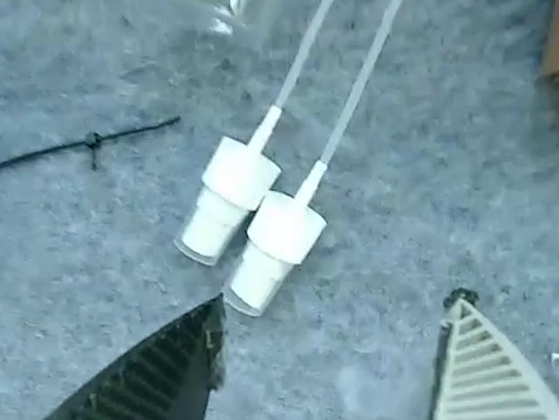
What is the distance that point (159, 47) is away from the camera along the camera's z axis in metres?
0.20

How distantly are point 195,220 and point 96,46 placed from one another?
7.4cm

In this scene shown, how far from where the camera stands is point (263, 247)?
0.19m

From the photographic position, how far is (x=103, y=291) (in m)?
0.21

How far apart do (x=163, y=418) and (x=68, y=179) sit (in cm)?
14.0

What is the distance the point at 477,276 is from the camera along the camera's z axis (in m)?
0.20

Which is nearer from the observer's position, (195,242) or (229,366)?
(195,242)

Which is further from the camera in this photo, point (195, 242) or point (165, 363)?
point (195, 242)

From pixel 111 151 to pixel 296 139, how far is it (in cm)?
6.8

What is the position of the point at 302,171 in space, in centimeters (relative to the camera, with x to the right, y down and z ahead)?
(0.8, -1.4, 20.3)

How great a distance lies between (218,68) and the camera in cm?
20.2

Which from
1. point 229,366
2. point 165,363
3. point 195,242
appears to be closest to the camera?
point 165,363

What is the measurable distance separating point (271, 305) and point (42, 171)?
3.94 inches

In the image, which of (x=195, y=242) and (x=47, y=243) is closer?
(x=195, y=242)

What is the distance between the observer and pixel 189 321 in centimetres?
11.9

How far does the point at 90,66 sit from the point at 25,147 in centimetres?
4.0

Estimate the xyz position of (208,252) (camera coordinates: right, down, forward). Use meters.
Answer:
(-0.025, 0.015, 0.195)

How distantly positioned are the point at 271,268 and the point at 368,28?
87mm

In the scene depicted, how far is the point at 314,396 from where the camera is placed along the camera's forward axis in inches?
8.38

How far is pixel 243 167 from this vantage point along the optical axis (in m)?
0.19

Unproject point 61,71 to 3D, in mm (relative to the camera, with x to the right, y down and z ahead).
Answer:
(-80, -51, 207)

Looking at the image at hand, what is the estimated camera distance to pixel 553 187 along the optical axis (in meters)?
0.20

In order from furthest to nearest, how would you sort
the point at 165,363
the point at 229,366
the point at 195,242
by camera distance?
the point at 229,366, the point at 195,242, the point at 165,363
